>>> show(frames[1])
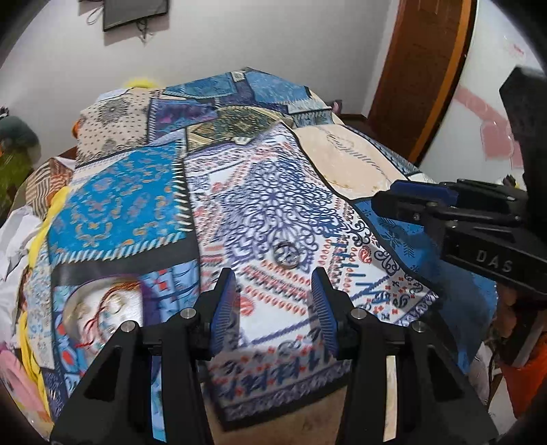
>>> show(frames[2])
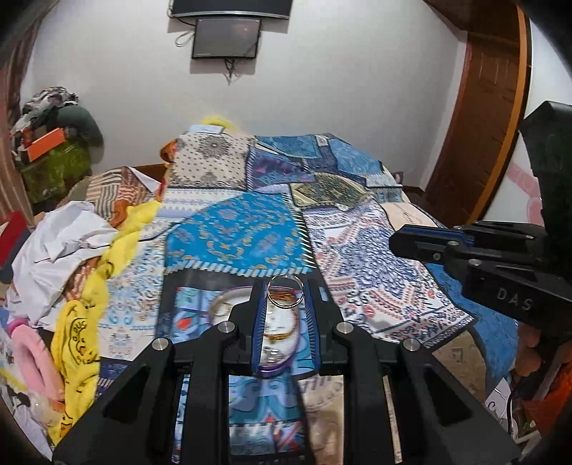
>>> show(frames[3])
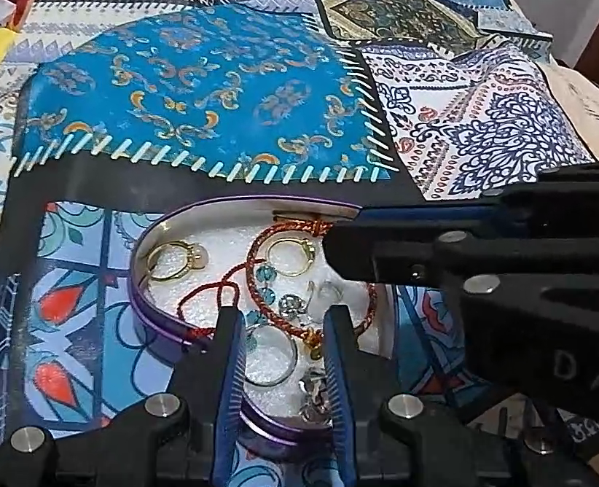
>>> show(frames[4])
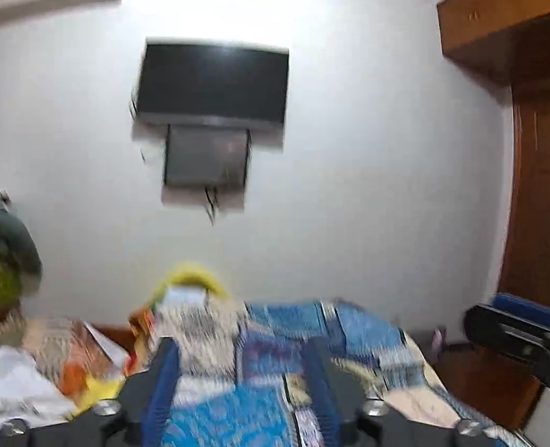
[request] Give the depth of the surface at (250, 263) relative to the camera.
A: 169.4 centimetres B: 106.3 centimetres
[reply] A
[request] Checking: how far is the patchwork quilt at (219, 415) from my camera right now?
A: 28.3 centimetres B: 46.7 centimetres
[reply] B
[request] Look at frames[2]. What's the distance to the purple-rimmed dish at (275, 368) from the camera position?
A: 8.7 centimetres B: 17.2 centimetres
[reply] B
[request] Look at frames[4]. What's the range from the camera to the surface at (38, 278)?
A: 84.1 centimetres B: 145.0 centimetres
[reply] B
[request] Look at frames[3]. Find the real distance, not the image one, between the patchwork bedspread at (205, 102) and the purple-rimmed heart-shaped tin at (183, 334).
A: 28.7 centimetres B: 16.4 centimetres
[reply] B
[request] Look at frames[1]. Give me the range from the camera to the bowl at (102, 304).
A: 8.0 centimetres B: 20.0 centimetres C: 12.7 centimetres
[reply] C
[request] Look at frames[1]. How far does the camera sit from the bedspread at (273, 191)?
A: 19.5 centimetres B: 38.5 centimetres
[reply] A
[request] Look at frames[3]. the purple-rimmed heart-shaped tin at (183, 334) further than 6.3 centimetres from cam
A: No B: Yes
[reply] B
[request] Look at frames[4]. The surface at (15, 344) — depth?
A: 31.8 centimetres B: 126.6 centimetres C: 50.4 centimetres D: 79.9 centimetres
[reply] D
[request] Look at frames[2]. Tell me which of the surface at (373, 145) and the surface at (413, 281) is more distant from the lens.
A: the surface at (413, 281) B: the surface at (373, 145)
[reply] B
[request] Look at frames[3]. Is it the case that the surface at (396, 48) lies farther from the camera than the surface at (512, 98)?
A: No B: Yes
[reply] B
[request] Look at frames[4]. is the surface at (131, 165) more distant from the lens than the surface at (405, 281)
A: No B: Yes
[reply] A
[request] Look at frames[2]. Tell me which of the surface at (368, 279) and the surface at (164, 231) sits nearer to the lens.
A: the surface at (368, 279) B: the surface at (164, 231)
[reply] A
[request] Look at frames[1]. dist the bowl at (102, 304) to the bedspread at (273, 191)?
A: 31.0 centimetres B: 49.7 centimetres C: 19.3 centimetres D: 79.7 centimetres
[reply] C
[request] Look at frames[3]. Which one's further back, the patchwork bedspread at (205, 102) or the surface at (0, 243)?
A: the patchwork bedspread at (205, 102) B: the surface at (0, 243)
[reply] A
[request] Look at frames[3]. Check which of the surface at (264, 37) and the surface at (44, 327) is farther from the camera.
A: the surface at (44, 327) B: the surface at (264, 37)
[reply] B
